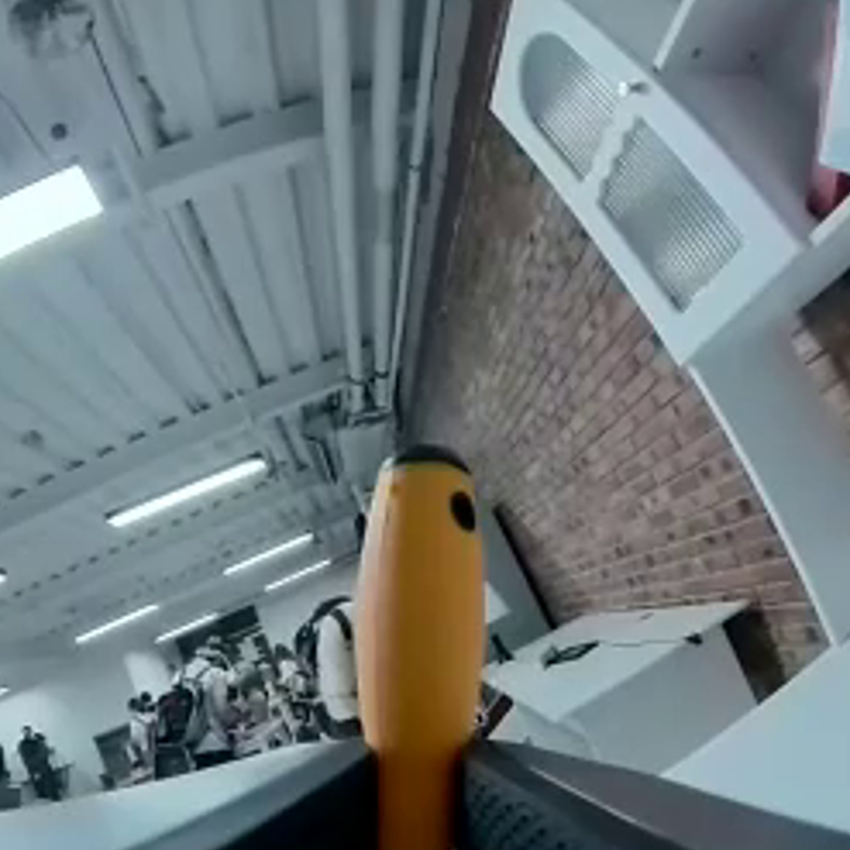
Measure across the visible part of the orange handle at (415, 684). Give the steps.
Actual size ~ 2.4 cm
Opposite edges: (359, 684), (476, 684)
Apparent size = 476 - 359 = 117 px
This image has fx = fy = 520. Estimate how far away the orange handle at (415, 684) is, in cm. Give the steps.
Depth = focal length * actual size / apparent size = 520 * 2.4 / 117 = 10.7 cm
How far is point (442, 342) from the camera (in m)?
2.677
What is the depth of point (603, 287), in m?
1.328
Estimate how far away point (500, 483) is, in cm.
274.8
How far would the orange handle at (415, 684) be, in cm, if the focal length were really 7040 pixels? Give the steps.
Depth = focal length * actual size / apparent size = 7040 * 2.4 / 117 = 144.4 cm
